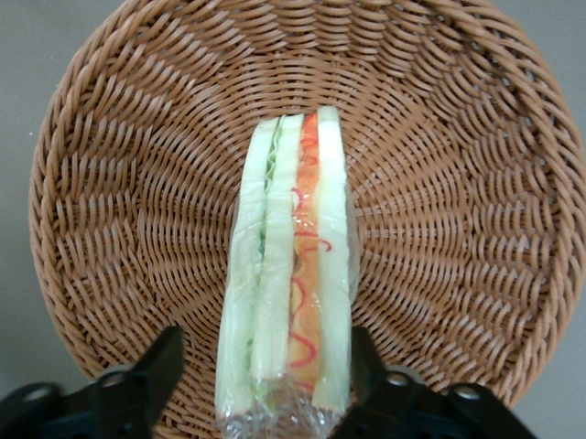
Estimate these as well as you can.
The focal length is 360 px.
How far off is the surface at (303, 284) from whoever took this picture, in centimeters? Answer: 13.4 centimeters
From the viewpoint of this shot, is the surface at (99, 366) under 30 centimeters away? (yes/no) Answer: Yes
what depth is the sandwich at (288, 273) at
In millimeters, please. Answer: 136 millimeters
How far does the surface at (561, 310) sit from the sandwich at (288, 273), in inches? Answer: 5.7 inches
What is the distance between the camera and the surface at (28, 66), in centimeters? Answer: 23.6 centimeters
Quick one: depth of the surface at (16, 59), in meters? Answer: 0.236 meters
